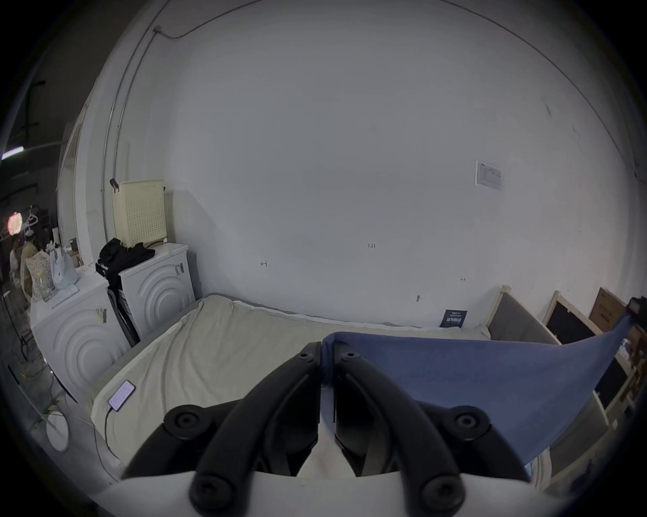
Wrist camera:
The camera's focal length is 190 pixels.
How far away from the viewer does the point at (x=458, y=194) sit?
Around 83.9 cm
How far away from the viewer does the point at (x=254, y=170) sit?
Around 101.0 cm
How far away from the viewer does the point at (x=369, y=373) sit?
Around 7.2 cm
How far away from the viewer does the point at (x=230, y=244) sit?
Around 118.5 cm
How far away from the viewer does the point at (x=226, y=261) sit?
Around 123.4 cm
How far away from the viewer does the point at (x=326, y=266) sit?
Around 110.3 cm
